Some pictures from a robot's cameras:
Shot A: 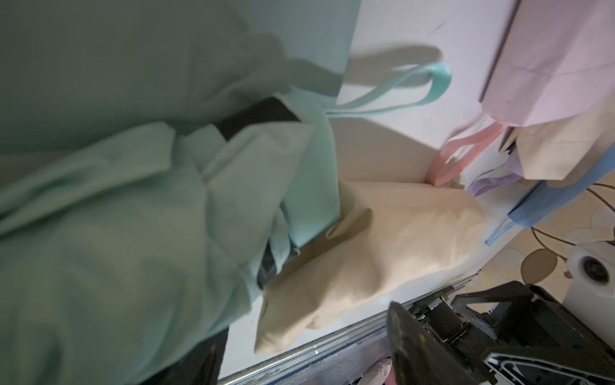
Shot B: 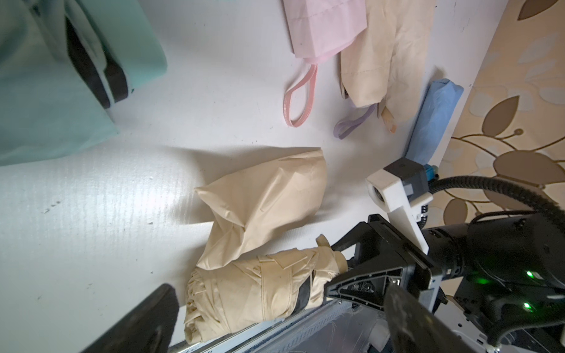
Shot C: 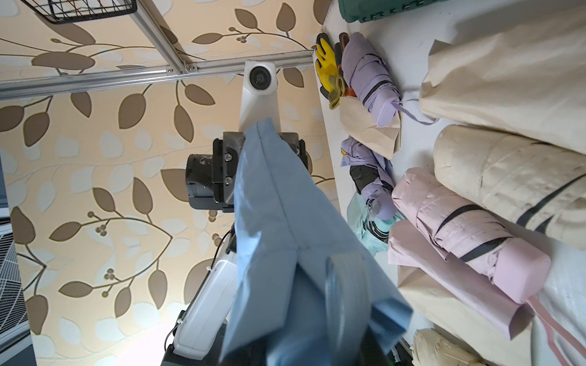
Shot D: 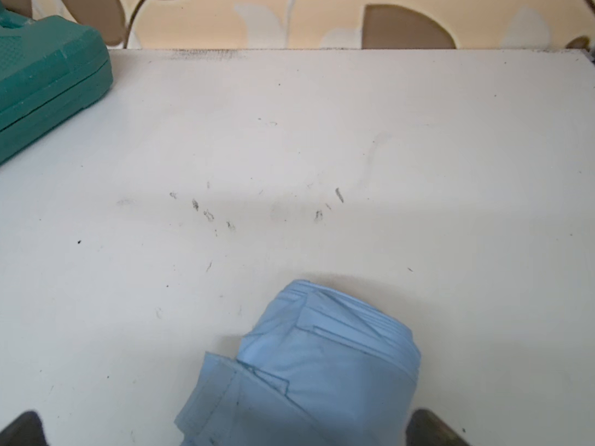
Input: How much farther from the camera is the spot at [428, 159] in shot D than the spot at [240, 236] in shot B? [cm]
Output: 12.9 centimeters.
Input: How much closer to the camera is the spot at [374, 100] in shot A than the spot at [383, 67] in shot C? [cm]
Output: 24.8 centimeters.
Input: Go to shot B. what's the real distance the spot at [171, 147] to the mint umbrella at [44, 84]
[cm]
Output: Approx. 7.7 centimeters.
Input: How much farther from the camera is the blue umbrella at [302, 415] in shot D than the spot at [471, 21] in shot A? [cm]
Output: 3.4 centimeters.
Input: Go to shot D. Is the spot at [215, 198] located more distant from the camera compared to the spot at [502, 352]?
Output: Yes.
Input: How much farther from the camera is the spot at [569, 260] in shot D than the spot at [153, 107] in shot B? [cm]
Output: 10.6 centimeters.
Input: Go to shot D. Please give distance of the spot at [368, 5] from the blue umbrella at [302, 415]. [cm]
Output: Approx. 40.1 centimeters.
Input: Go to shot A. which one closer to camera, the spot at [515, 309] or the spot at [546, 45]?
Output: The spot at [546, 45].
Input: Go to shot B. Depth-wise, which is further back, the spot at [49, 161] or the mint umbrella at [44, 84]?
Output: The spot at [49, 161].
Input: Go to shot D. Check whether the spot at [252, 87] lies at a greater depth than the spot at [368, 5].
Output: No.
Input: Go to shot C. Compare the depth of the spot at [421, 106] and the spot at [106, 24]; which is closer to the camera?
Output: The spot at [421, 106].
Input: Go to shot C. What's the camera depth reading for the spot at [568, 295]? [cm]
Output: Approx. 17.2 centimeters.
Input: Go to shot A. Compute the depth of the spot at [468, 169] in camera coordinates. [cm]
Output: Approx. 19.1 centimeters.
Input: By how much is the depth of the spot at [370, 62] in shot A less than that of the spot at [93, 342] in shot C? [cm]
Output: 68.3 centimeters.
